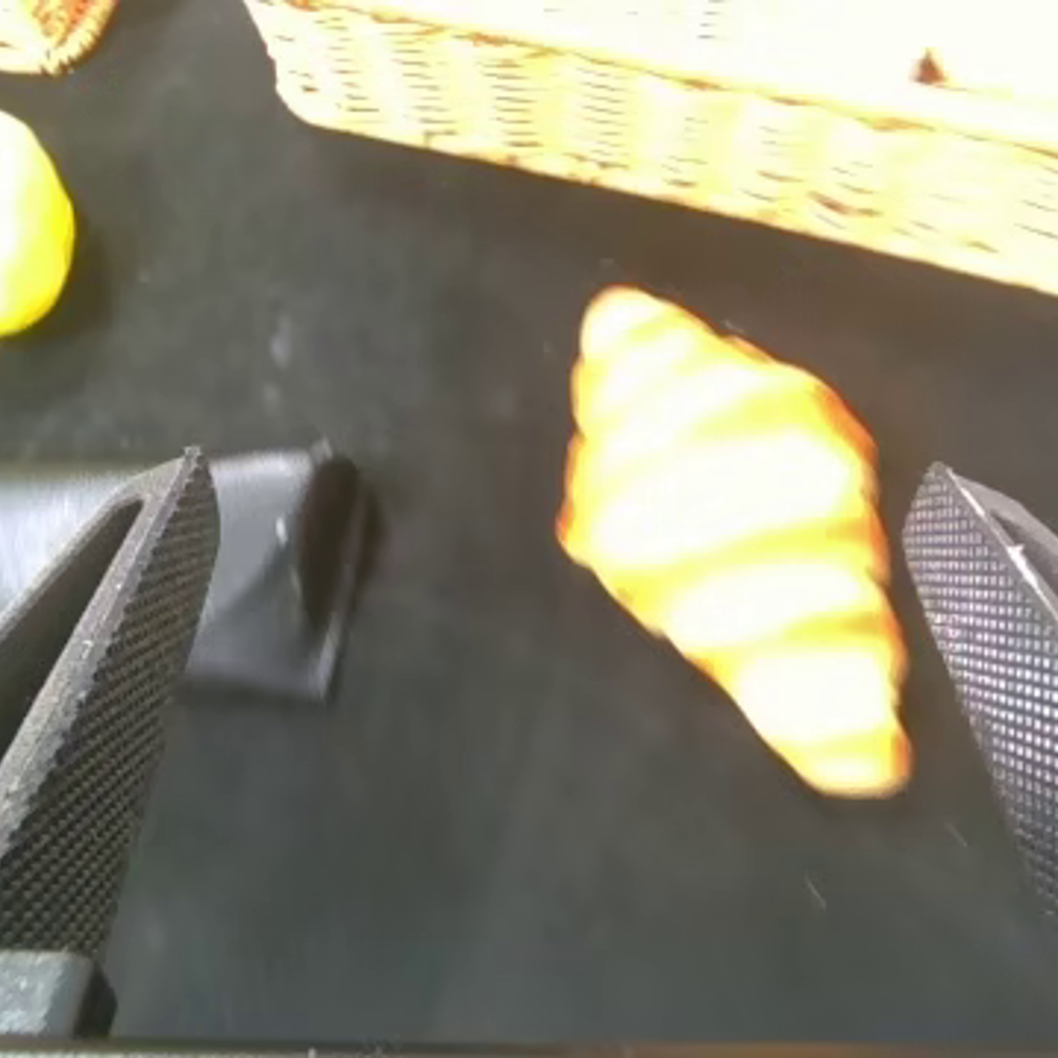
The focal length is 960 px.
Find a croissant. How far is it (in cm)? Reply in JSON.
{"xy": [721, 527], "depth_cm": 24.0}
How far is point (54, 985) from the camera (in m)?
0.062
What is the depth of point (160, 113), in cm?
36.4
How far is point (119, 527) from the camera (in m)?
0.109
